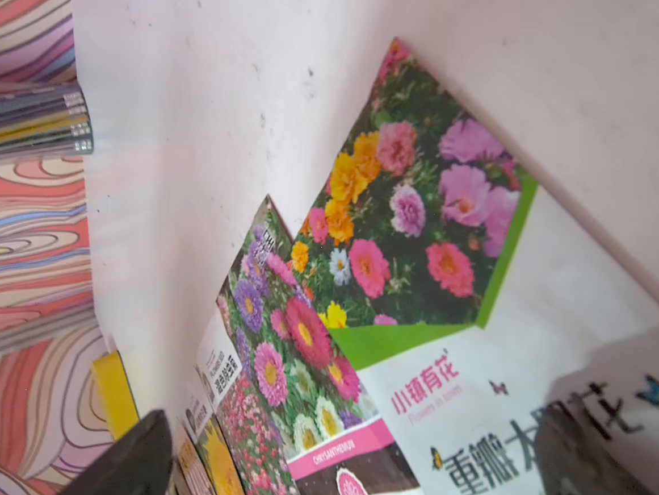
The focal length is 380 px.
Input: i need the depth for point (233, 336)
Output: 10.7 in.
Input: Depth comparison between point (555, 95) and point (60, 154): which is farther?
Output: Point (60, 154), I'd say.
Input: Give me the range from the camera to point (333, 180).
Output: About 5.8 in from the camera.
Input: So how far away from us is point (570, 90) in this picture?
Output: I'd say 3.1 in.
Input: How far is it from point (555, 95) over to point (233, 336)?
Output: Estimated: 9.5 in.
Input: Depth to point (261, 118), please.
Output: About 7.0 in.
